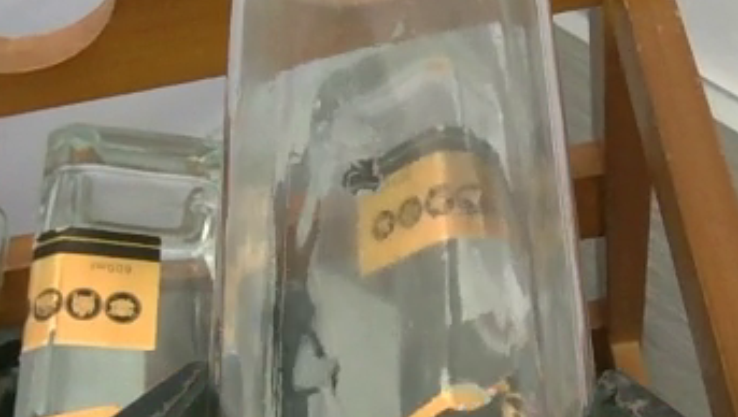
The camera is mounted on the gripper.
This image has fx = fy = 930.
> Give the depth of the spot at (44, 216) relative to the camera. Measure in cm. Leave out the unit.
28.2
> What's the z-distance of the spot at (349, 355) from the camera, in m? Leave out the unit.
0.134
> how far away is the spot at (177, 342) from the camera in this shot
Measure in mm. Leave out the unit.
266
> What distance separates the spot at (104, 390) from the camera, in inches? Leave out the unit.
9.9
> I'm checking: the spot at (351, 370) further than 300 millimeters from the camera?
no
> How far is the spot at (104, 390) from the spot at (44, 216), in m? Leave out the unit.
0.060
